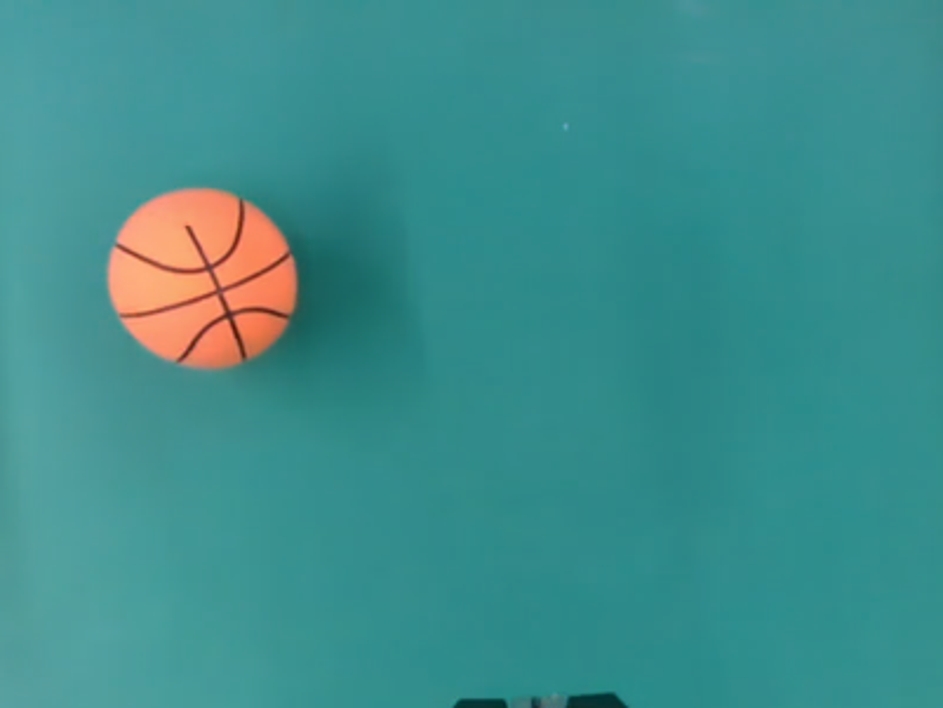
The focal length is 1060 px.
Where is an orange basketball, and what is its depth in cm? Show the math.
Position in the image: (203, 266)
Endpoints: (176, 362), (231, 196)
Size in the image = √((231 - 176)² + (362 - 196)²) = 175 px
Actual size ≈ 5.8 cm
Depth = focal length × actual size / size in the image = 1060 × 5.8 / 175 = 35.1 cm
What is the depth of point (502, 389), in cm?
40.0
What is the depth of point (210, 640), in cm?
40.7
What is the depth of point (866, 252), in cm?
39.6
